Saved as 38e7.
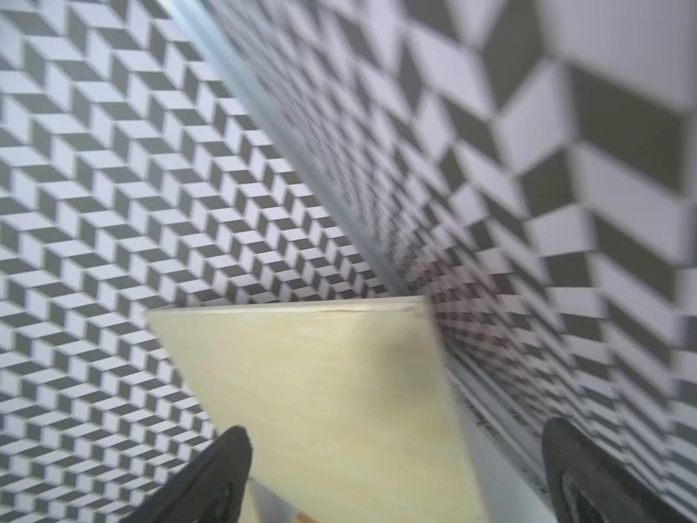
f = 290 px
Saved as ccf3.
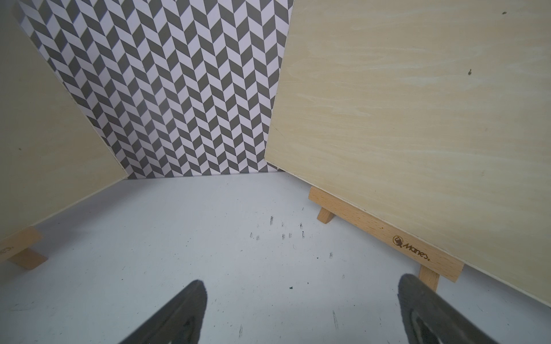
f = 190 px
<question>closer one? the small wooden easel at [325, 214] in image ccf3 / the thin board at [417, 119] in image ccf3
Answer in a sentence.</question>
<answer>For the small wooden easel at [325, 214] in image ccf3 versus the thin board at [417, 119] in image ccf3, closer to the camera is the thin board.</answer>
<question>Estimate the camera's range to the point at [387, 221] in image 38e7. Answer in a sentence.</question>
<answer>The point at [387, 221] in image 38e7 has a depth from the camera of 0.290 metres.</answer>
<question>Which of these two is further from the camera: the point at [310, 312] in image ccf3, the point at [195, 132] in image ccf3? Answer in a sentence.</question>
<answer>Given the point at [310, 312] in image ccf3 and the point at [195, 132] in image ccf3, the farther one from the lens is the point at [195, 132] in image ccf3.</answer>
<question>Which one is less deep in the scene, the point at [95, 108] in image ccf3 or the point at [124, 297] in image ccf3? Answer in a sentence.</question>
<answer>Of the point at [95, 108] in image ccf3 and the point at [124, 297] in image ccf3, nearest the camera position is the point at [124, 297] in image ccf3.</answer>
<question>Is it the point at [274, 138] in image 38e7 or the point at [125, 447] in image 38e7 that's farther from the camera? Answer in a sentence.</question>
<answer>Between the point at [274, 138] in image 38e7 and the point at [125, 447] in image 38e7, the one lying at greater depth is the point at [125, 447] in image 38e7.</answer>
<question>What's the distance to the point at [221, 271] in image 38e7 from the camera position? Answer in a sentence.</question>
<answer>Along the camera's viewing axis, the point at [221, 271] in image 38e7 is 0.451 metres out.</answer>
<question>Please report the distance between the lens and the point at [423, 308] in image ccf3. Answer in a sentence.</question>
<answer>The distance from the camera to the point at [423, 308] in image ccf3 is 0.073 metres.</answer>
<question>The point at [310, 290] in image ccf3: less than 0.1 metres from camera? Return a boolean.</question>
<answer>false</answer>
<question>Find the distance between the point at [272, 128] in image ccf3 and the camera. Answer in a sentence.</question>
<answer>The point at [272, 128] in image ccf3 sits 0.382 metres from the camera.</answer>
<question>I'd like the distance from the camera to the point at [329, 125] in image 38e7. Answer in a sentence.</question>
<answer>The camera is separated from the point at [329, 125] in image 38e7 by 0.241 metres.</answer>
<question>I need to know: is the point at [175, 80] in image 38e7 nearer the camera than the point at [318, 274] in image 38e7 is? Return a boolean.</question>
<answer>true</answer>
